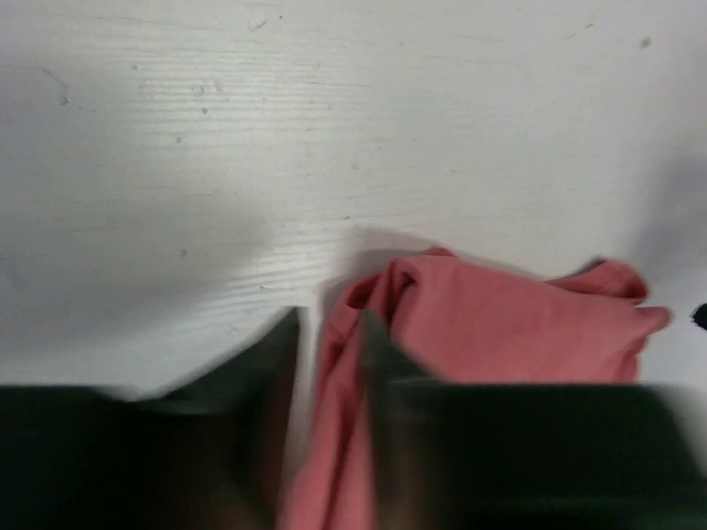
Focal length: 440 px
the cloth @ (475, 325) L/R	Right.
